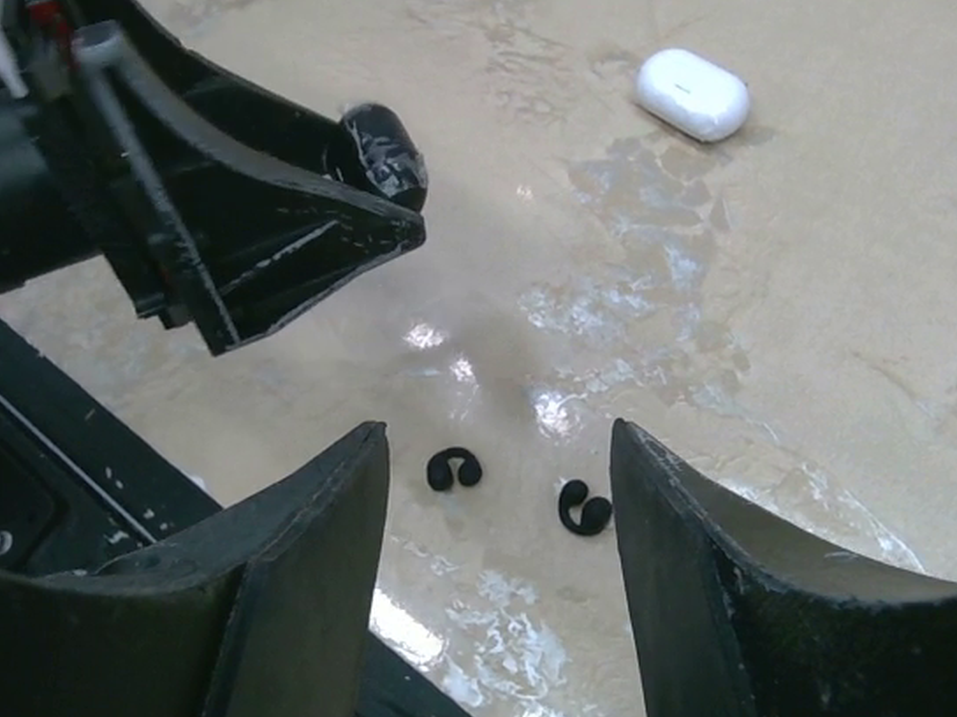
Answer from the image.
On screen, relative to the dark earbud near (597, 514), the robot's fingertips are higher.
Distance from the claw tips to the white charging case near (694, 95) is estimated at 0.293 m.
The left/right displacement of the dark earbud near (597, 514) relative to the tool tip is 0.044 m right.
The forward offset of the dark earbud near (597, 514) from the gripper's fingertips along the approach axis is 0.064 m.
